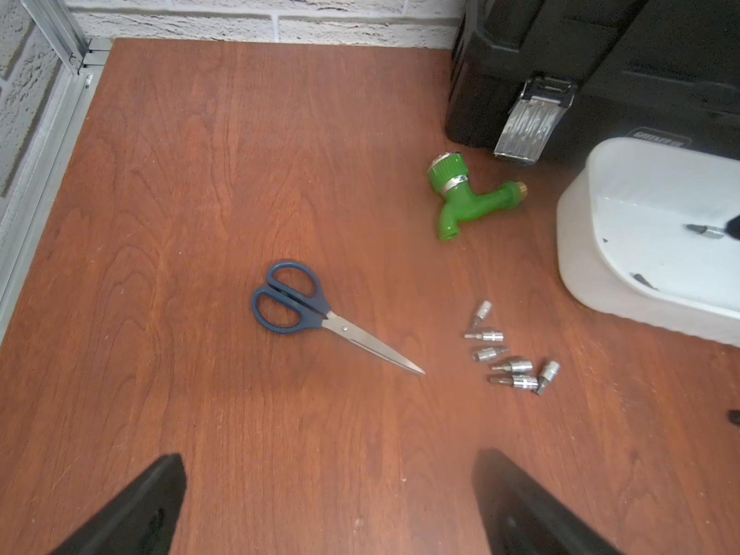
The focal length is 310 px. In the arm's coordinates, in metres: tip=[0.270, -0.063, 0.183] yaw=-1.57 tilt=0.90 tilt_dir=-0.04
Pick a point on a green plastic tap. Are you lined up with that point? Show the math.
Green plastic tap: at (466, 197)
Where the gripper would land if lowered vertically: (322, 446)
Gap right in the picture ≈ 0.148 m
Gap up in the picture ≈ 0.217 m
Picture right, in the arm's axes = (cos(yaw), sin(yaw)) = (cos(-1.57), sin(-1.57)) = (0.001, -1.000)
Picture up, in the arm's axes = (-sin(yaw), cos(yaw)) = (1.000, 0.001)
Move = gap right × picture right + gap up × picture up = 0.148 × (0.001, -1.000) + 0.217 × (1.000, 0.001) = (0.217, -0.148) m
Target = tip + move = (0.270, -0.063) + (0.217, -0.148) = (0.487, -0.211) m
Length of the move = √(0.217² + (-0.148)²) = 0.263 m
Lined up (within 0.02 m)? 0.263 ≥ 0.02, so no
